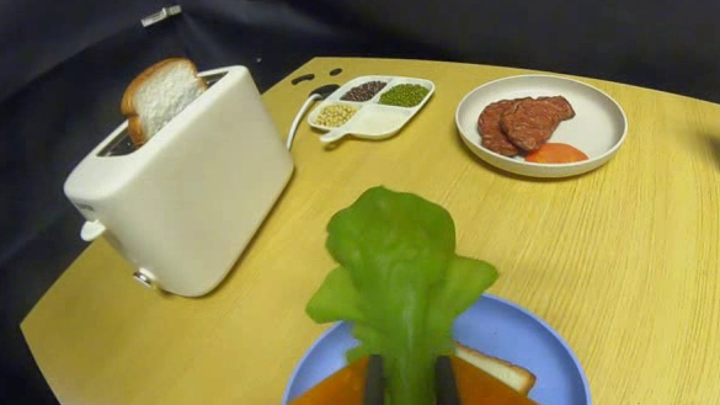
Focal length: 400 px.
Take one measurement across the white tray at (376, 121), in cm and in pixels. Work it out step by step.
Actual span ~ 17.5 cm
Edge pixels: (308, 115), (430, 99)
Span in pixels = sqrt((430 - 308)**2 + (115 - 99)**2) = 123 px
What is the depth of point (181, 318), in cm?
33.8
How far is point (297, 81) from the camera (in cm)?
70.3
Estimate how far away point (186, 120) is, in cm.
30.0
